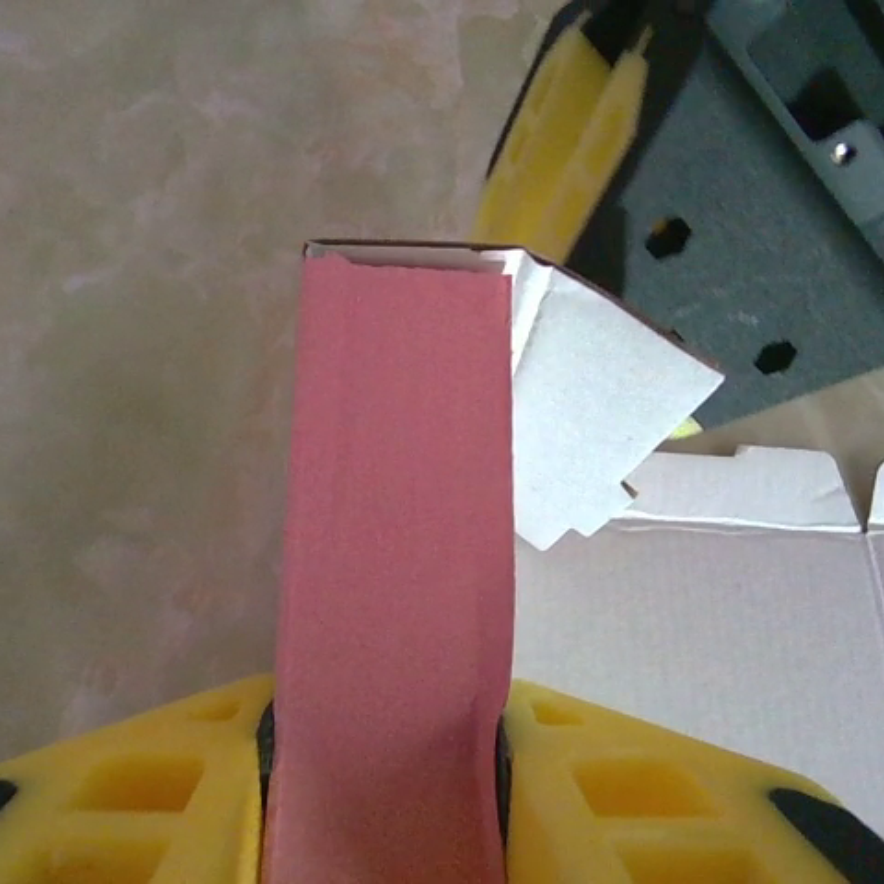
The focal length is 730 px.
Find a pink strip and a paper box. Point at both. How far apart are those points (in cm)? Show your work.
Pink strip: at (398, 584), depth ≈ 7.9 cm
Paper box: at (781, 630), depth ≈ 21.2 cm
Offset in the image plane ≈ 12.4 cm
Depth offset = 21.2 - 7.9 = 13.3 cm
Distance = √(offset in the image plane² + depth offset²) = √(12.4² + 13.3²) = 18.2 cm
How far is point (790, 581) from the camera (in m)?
0.217
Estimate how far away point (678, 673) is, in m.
0.206
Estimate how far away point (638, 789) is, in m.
0.070
